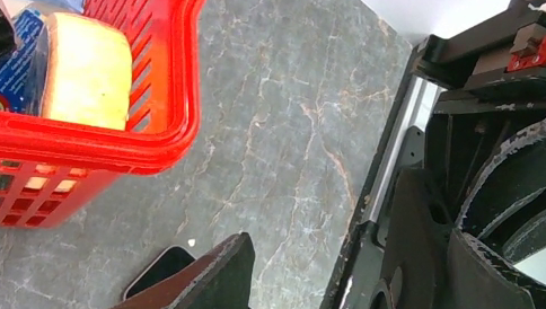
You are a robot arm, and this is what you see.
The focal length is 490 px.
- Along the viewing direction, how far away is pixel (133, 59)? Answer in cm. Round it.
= 32
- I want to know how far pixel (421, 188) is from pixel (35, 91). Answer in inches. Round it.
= 9
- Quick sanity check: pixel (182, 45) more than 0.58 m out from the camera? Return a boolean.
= False
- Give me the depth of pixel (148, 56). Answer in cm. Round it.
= 29
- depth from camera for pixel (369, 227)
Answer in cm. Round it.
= 58
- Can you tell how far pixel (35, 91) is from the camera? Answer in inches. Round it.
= 12
